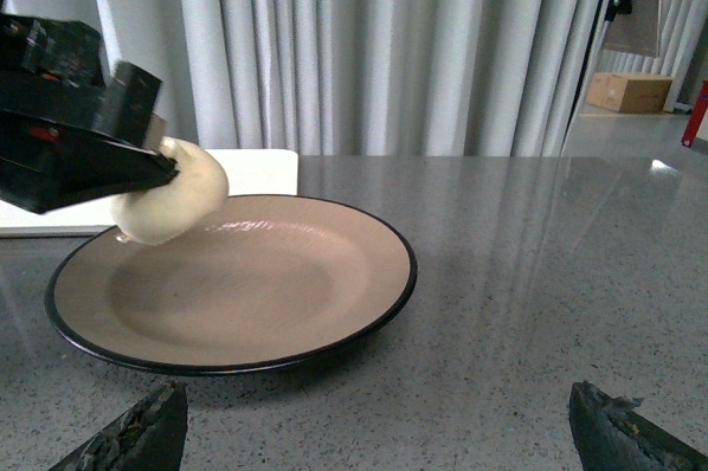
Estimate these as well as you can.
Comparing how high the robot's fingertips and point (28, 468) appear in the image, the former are higher.
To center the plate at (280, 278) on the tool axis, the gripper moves 4.4 cm to the left and 9.4 cm down.
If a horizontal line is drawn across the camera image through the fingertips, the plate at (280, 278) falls above it.
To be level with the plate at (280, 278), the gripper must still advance 22.4 cm.
